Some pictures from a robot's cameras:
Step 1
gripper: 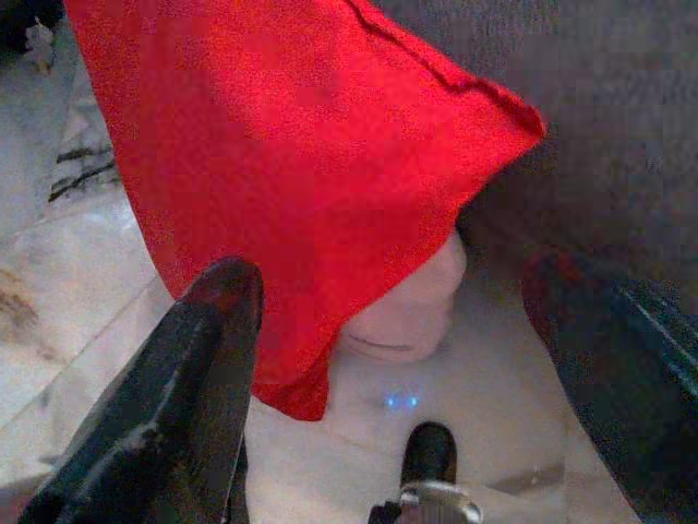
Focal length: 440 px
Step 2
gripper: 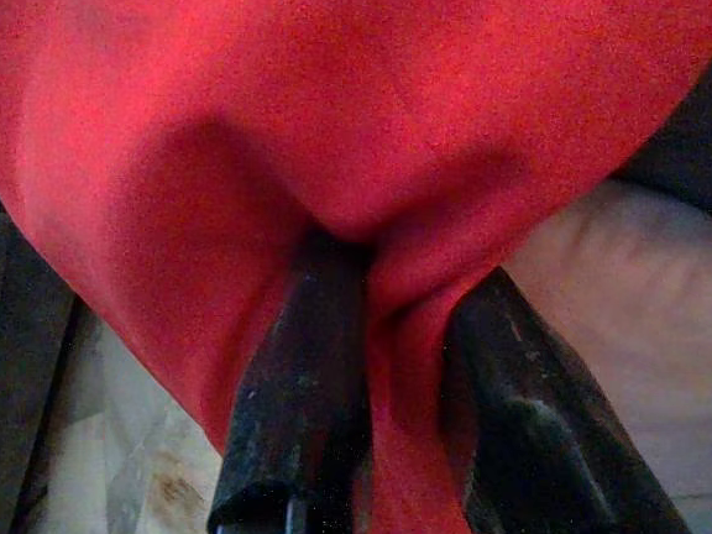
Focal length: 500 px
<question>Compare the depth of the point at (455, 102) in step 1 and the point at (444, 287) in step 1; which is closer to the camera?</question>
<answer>the point at (455, 102) in step 1</answer>
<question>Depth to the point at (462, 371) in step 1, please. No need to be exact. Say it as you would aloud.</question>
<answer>six hundred thirty-six millimetres</answer>
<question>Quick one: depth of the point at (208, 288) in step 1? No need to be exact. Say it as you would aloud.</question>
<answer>seventy-eight millimetres</answer>
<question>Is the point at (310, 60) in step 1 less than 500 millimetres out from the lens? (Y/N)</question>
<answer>Y</answer>
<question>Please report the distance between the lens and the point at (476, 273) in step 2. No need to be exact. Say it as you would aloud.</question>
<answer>sixty-seven millimetres</answer>
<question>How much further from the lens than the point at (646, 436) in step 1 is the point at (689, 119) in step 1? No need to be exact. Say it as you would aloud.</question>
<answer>one hundred fifty-three millimetres</answer>
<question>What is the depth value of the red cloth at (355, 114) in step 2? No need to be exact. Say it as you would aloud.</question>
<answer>sixty-two millimetres</answer>
